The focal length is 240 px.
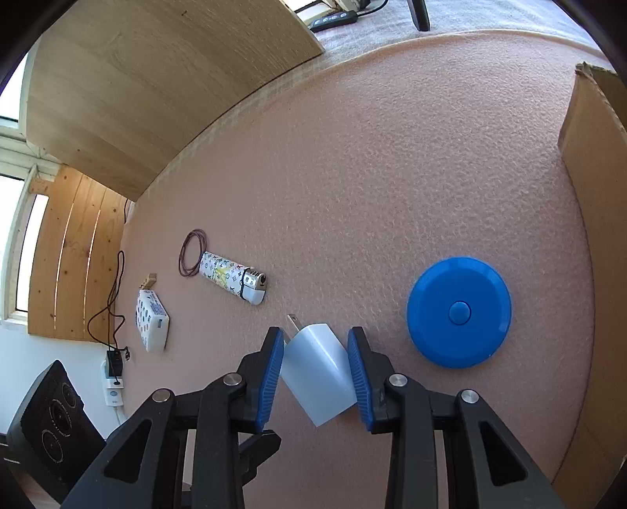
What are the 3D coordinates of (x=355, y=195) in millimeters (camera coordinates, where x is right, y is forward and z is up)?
(24, 140, 46)

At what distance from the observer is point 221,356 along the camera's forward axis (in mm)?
188

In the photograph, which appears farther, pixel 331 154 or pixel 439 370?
pixel 331 154

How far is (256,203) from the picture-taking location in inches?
7.39

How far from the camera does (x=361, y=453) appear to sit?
0.368ft

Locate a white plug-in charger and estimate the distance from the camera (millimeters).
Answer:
(317, 372), 110 millimeters

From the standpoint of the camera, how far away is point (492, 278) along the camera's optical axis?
8.3cm

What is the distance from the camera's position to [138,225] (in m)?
0.406

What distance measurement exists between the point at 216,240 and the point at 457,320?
8.00 inches

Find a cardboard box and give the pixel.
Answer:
(595,196)

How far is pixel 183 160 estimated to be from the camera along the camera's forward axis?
1.037 ft

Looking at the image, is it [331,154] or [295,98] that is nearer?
[331,154]

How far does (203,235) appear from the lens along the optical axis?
0.746 feet

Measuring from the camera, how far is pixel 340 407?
10.1 centimetres

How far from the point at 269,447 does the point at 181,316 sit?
0.184 m

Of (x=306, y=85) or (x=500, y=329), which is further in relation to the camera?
(x=306, y=85)

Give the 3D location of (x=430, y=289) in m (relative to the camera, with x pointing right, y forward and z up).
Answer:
(0.051, 0.098, -0.008)

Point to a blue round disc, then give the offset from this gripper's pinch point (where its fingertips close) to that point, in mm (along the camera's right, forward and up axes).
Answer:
[458,311], offset (60, -40, 20)

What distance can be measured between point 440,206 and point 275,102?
0.656 ft

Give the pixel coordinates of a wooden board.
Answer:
(156, 78)

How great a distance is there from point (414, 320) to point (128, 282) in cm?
52.0
